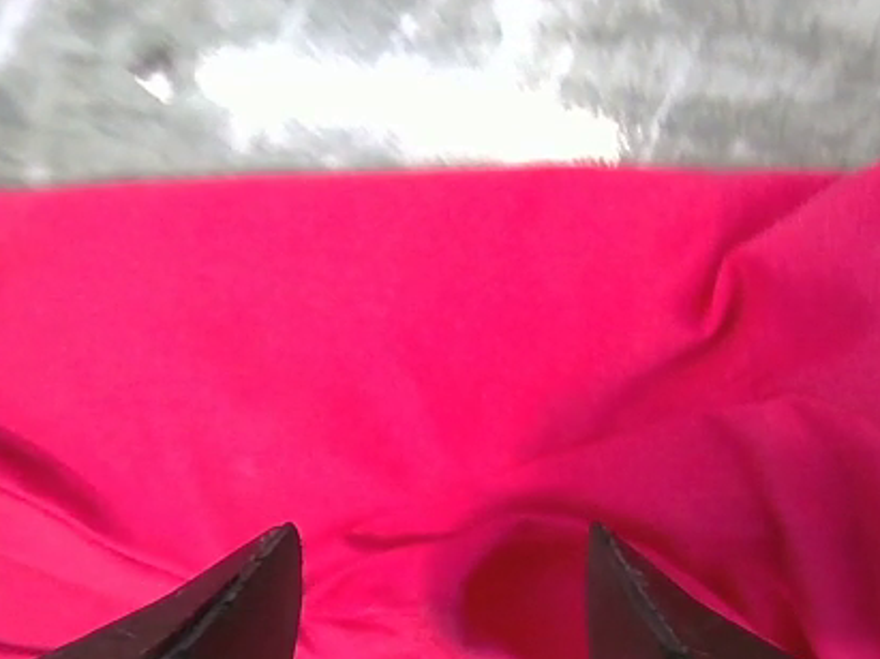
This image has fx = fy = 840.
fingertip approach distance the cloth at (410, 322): 6.6 centimetres
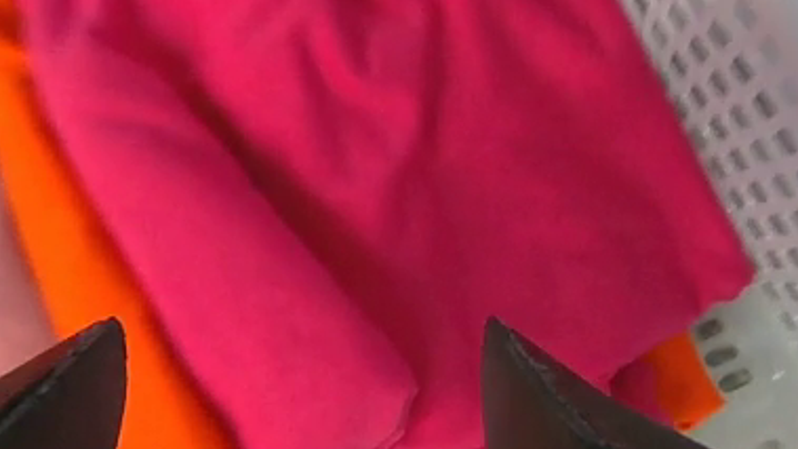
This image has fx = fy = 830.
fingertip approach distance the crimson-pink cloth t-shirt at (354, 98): 8.9 centimetres
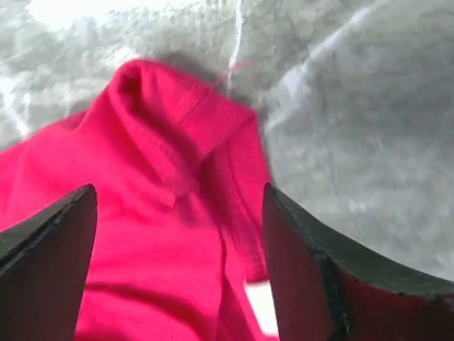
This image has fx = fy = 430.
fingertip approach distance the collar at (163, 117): 4.9 centimetres
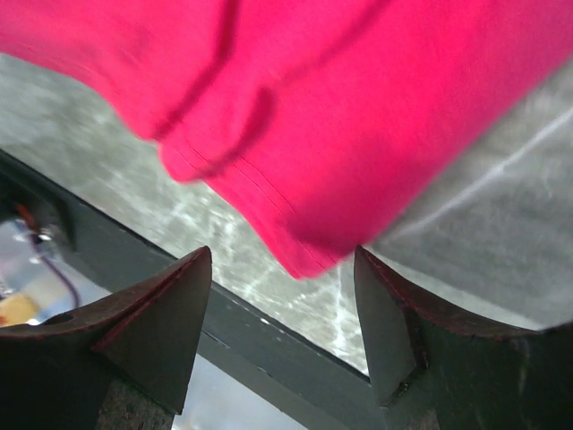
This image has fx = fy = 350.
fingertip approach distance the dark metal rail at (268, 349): 0.7 centimetres
